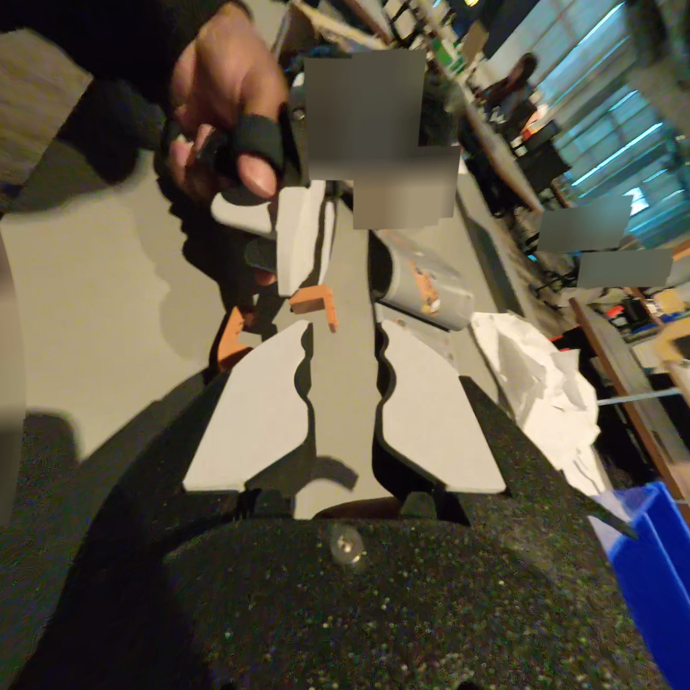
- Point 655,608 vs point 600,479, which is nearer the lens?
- Point 655,608
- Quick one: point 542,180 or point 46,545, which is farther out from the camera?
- Point 542,180
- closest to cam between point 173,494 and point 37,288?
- Point 173,494
